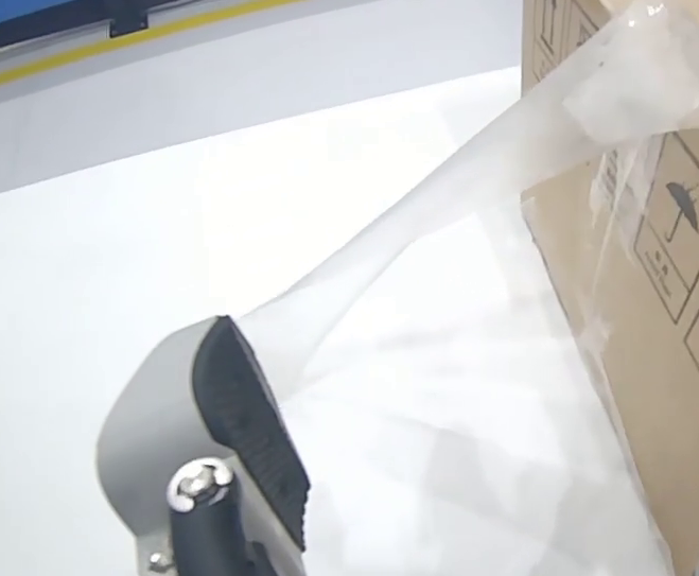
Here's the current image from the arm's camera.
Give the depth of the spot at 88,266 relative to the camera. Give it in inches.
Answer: 14.9 in, roughly.
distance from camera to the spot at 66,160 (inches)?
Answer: Around 66.8 in.
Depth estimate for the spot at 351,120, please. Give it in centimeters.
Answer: 41.7 cm, roughly.
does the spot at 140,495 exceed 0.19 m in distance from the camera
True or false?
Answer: false
